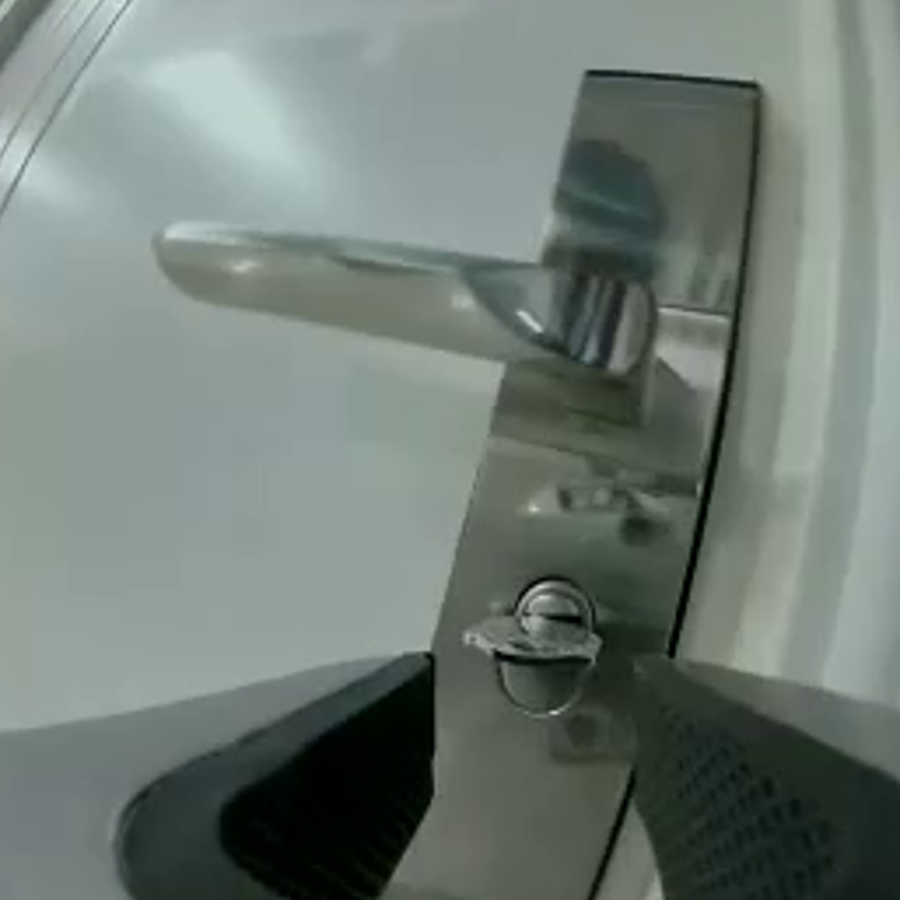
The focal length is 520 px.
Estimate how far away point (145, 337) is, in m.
0.212
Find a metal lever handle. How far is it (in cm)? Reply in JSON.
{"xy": [572, 323], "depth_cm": 9.9}
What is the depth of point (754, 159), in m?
0.163
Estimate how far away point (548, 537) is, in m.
0.144
